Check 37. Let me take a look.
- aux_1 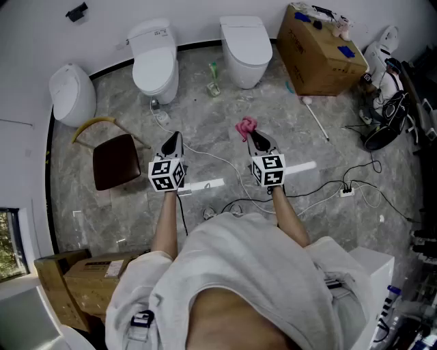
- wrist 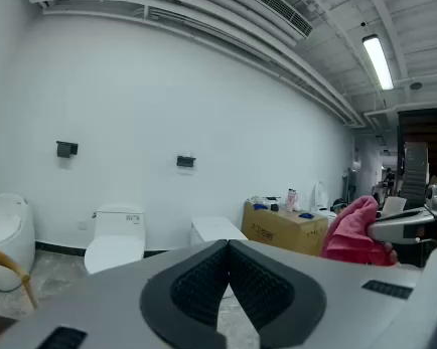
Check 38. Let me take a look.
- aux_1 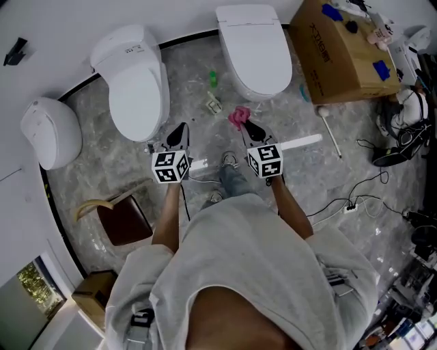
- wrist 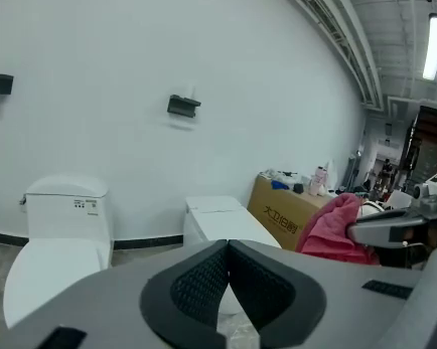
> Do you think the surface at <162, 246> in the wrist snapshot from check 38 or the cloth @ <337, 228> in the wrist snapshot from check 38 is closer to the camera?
the cloth @ <337, 228> in the wrist snapshot from check 38
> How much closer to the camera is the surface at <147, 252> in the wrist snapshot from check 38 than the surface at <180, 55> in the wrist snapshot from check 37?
0.34m
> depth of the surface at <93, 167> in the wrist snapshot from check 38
~0.73m
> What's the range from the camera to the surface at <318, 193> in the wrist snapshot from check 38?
~1.22m
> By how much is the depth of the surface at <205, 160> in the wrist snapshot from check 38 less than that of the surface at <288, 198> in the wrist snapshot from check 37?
0.55m
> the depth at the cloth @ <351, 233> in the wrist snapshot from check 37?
~0.18m
